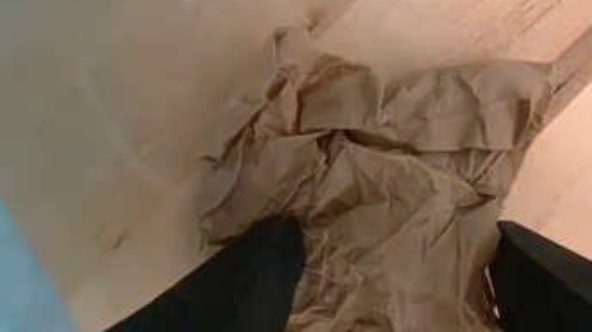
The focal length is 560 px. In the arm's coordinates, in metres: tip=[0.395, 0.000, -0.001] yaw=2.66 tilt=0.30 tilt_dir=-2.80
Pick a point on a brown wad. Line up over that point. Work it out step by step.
Brown wad: pixel (384, 215)
Spot straight below the gripper: (386, 248)
Gap right in the picture: about -0.004 m
Gap up in the picture: about 0.010 m
Picture right, in the arm's axes = (cos(yaw), sin(yaw)) = (cos(2.66), sin(2.66)) = (-0.886, 0.463)
Picture up, in the arm's axes = (-sin(yaw), cos(yaw)) = (-0.463, -0.886)
Move = gap right * picture right + gap up * picture up = -0.004 * (-0.886, 0.463) + 0.010 * (-0.463, -0.886) = (-0.001, -0.011) m
Target = tip + move = (0.395, 0.000) + (-0.001, -0.011) = (0.394, -0.011) m
Length of the move = sqrt((-0.001)^2 + (-0.011)^2) = 0.011 m
Lined up to begin with (within 0.02 m)? 0.011 < 0.02, so yes
